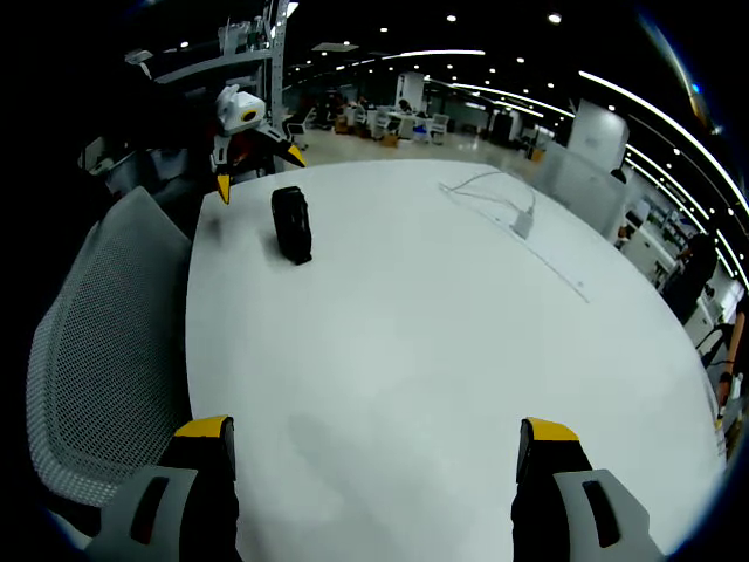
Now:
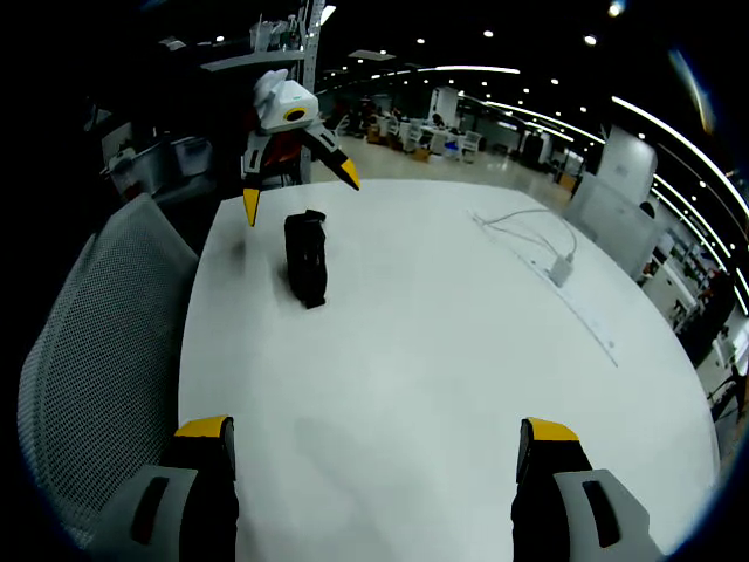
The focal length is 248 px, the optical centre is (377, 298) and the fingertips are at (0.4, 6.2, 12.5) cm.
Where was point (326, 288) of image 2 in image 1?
[311, 248]
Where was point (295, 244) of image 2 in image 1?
[282, 212]
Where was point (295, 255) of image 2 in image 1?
[283, 222]
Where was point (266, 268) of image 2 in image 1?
[256, 239]
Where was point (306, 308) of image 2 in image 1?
[295, 265]
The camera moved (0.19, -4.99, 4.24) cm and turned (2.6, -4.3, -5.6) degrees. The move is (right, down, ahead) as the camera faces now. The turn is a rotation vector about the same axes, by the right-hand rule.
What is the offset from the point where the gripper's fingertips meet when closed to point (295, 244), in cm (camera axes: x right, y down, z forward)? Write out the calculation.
In image 1: (282, 212)
Lens distortion: too large to triangulate
Depth ~ 27.2 cm
Right of the camera ~ -9.5 cm
Down from the camera ~ -6.3 cm
Offset = (right, down, depth) - fingertips = (-9.5, -6.3, 27.2) - (0.4, 6.2, 12.5) = (-9.9, -12.5, 14.7) cm
Would the fingertips close on that exact spot? no
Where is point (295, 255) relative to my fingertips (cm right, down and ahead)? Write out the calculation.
In image 1: (283, 222)
Lens distortion: too large to triangulate
Depth ~ 27.5 cm
Right of the camera ~ -9.6 cm
Down from the camera ~ -5.0 cm
Offset = (right, down, depth) - fingertips = (-9.6, -5.0, 27.5) - (0.4, 6.2, 12.5) = (-10.0, -11.2, 15.0) cm
Would the fingertips close on that exact spot? no
